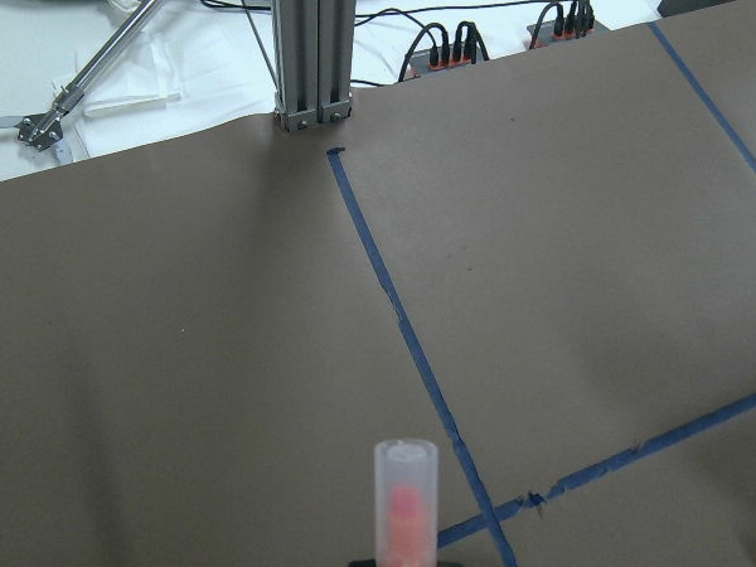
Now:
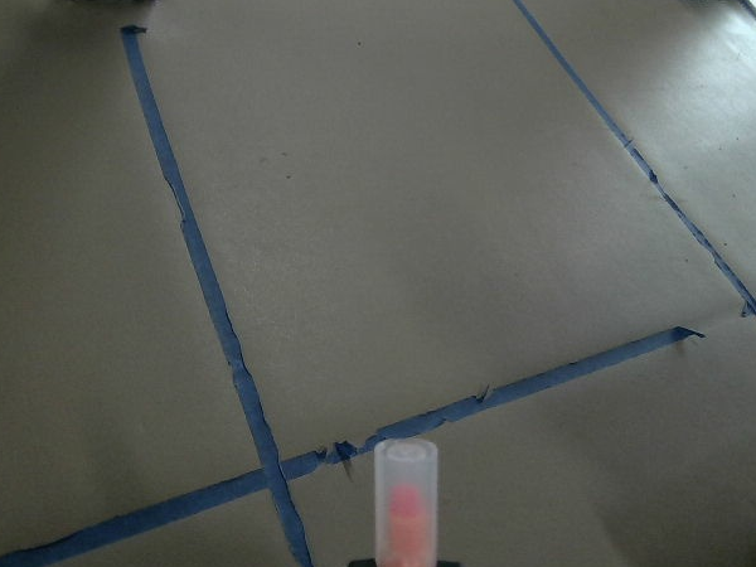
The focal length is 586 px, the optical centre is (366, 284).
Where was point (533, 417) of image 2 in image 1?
[678, 463]
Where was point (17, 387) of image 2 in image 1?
[319, 463]
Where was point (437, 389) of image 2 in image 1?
[601, 445]
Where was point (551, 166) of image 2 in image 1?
[692, 220]
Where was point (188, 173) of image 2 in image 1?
[396, 278]
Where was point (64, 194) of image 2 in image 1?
[317, 310]
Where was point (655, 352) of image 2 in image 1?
out of view
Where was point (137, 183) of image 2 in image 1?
[363, 293]
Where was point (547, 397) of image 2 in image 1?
[690, 445]
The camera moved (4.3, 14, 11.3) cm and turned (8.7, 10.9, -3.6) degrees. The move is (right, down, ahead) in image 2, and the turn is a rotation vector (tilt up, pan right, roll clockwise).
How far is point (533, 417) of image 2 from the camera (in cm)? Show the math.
In image 1: (678, 463)
Lens distortion: small
Corrected for the turn = (678, 463) rotated by (-8.7, -10.9, 3.6) degrees = (546, 563)
Shift in y = 563 − 417 = 146 px
Pixels from centre = 563 − 284 = 279 px
Depth = (focal length × move down − pixels from centre × move ahead) ÷ shift = (586 × 14 − 279 × 11.3) ÷ 146 = (8204 − 3152.7) ÷ 146 = 5051.3 ÷ 146 = 34.6 cm
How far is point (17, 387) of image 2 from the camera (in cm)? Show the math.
In image 1: (319, 463)
Lens distortion: small
Corrected for the turn = (319, 463) rotated by (-8.7, -10.9, 3.6) degrees = (181, 568)
Shift in y = 568 − 387 = 181 px
Pixels from centre = 568 − 284 = 284 px
Depth = (focal length × move down − pixels from centre × move ahead) ÷ shift = (586 × 14 − 284 × 11.3) ÷ 181 = (8204 − 3209.2) ÷ 181 = 4994.8 ÷ 181 = 27.6 cm
